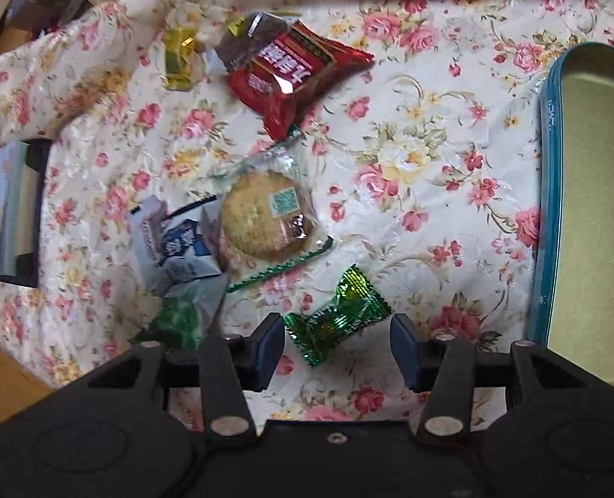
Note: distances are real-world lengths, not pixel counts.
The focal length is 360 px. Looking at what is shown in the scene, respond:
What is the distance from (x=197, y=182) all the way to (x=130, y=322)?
116 millimetres

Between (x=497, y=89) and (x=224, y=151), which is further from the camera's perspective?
(x=224, y=151)

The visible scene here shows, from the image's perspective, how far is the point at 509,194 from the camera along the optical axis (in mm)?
182

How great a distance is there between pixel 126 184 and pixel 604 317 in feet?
1.12

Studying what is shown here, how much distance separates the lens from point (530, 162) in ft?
0.59

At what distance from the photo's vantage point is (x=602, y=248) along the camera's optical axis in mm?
158

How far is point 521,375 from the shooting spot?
0.07 metres

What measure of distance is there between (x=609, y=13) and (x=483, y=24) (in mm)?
118

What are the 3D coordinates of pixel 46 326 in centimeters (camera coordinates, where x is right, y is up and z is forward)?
(-24.8, -7.5, 27.5)

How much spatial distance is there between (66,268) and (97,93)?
15.7 cm

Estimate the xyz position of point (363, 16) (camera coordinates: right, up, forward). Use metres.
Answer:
(0.037, 0.165, 0.219)

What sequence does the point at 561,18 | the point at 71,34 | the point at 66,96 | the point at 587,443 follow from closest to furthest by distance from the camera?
the point at 587,443 < the point at 561,18 < the point at 71,34 < the point at 66,96

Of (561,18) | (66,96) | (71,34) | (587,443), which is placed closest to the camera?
(587,443)

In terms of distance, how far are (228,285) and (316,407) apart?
0.09m

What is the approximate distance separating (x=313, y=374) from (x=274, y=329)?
3.80 inches

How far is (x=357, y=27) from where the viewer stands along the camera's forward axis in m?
0.22

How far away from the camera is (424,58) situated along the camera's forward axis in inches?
7.99

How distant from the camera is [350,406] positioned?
0.640ft

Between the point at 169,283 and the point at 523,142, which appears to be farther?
the point at 169,283

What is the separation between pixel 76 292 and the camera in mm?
270

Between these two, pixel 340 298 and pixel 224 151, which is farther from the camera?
pixel 224 151

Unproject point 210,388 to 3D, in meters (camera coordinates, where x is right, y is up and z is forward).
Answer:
(-0.021, -0.029, 0.071)

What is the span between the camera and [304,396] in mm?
203
